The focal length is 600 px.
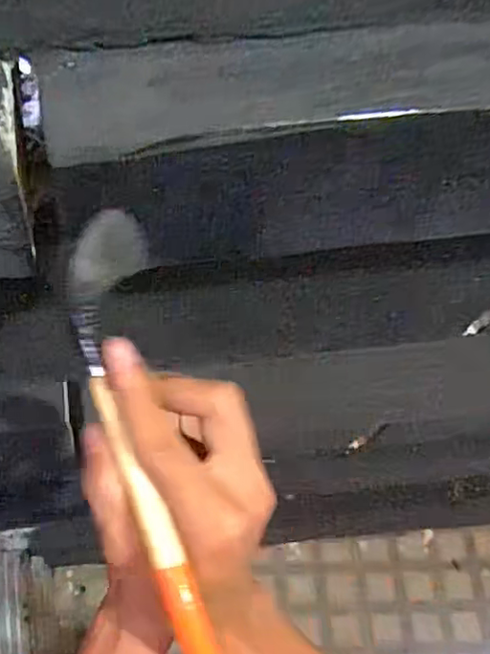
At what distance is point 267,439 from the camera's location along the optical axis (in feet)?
2.43

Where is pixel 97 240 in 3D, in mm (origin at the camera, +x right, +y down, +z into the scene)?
(-62, -33, 251)

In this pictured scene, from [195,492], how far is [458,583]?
425mm

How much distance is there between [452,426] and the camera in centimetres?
67.4

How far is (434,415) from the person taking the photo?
68.0 cm

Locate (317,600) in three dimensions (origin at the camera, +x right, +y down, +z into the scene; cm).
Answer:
(6.4, 25.3, 53.6)

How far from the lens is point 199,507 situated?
23.8cm

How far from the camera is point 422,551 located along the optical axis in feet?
1.87

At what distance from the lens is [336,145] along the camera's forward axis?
1.901 feet

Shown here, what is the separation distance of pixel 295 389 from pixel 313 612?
265mm

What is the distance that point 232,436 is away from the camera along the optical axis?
263mm

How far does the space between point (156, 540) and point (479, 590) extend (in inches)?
17.31

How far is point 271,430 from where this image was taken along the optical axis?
739 millimetres

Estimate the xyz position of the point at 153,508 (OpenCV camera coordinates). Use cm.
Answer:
(-3.8, 7.8, 24.1)

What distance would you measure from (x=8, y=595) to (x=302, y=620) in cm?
53.8

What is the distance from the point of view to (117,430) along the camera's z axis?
0.799 ft
